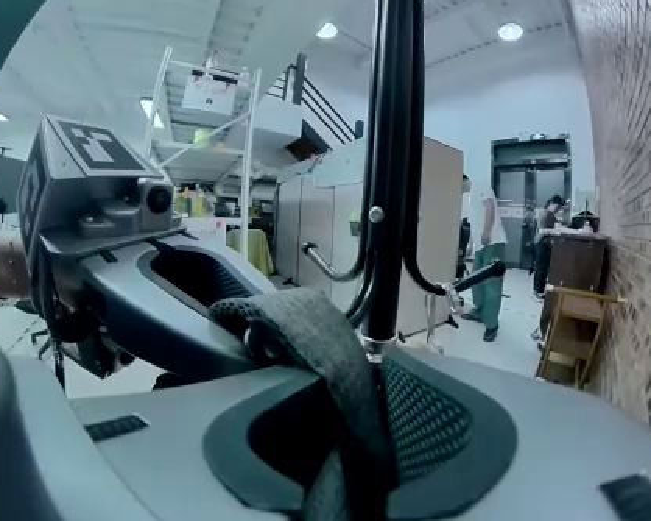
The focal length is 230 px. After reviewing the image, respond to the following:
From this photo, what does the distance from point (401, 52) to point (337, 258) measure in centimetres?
213.3

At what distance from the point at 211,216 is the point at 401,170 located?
62.83 inches

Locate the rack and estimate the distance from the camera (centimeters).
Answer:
(390, 117), 15.9 centimeters

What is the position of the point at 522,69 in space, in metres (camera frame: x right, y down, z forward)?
(3.430, -3.473, 2.475)

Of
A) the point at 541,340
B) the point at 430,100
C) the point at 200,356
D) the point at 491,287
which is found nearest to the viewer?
the point at 200,356

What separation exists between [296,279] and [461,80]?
5.050m

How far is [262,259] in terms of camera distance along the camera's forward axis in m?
2.748

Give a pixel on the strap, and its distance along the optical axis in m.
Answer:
(354, 400), 0.098 m

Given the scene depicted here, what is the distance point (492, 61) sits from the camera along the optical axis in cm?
285.6

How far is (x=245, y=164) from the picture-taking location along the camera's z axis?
1.279 m

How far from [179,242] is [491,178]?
4.822m

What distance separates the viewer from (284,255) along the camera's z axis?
348.2cm

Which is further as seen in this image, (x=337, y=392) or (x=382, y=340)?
(x=382, y=340)

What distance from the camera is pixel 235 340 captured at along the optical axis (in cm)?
9.7

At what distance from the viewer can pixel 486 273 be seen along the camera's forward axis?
21.1 cm

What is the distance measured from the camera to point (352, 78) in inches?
153.65

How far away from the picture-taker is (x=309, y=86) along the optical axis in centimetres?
333.3

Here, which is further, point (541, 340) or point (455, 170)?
point (455, 170)

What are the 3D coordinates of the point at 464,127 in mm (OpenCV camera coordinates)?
(2703, -2662, 3679)
